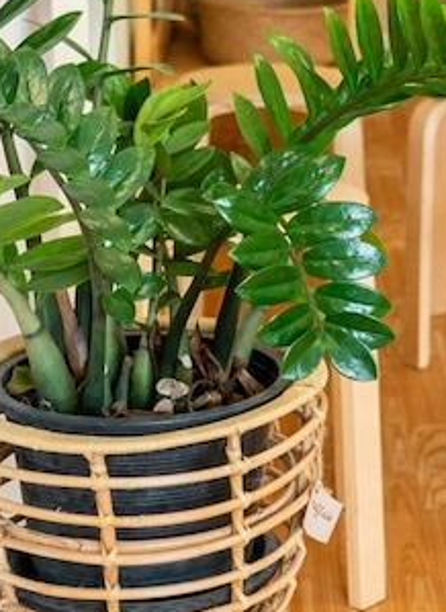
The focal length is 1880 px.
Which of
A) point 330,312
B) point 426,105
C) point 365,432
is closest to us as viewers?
point 330,312

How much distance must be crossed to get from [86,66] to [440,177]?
191cm

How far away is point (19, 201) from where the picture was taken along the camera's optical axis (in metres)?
1.49

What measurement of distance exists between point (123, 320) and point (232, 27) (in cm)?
236

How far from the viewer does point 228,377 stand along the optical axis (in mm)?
1690

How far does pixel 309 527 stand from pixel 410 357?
142 centimetres

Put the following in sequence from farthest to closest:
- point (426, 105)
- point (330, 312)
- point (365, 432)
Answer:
1. point (426, 105)
2. point (365, 432)
3. point (330, 312)

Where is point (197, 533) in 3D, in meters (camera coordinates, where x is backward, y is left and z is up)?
(-1.57, 0.02, -0.19)

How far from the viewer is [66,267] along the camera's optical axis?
5.21 ft

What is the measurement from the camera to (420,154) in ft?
10.6

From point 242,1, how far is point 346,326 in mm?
2502

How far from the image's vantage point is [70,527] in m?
1.60

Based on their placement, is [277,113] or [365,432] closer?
[277,113]

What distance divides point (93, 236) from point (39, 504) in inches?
9.3

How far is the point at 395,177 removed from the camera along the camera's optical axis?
15.4ft

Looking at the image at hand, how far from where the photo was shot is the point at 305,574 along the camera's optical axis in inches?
98.2

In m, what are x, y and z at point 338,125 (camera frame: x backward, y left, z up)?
(-1.62, -0.10, 0.16)

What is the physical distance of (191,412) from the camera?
1.57m

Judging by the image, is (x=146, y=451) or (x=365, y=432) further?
(x=365, y=432)

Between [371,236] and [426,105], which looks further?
[426,105]

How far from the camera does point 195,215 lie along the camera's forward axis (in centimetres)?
160

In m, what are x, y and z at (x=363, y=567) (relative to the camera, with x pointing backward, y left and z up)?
(-2.37, -0.18, -0.33)
